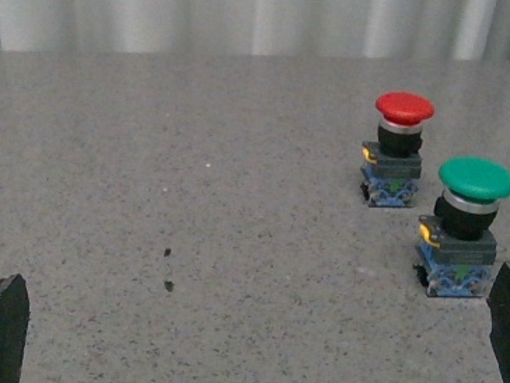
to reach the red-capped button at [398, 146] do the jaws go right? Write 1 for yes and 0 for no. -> 1
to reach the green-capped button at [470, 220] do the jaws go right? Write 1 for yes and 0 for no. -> 1
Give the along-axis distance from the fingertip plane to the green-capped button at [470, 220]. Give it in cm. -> 16.4
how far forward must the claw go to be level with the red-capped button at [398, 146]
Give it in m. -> 0.256
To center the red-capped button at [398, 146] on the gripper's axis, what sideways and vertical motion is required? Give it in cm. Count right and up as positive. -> 12.7, -10.5
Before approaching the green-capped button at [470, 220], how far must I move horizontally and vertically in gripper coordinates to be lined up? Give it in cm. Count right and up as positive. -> 13.5, -10.0
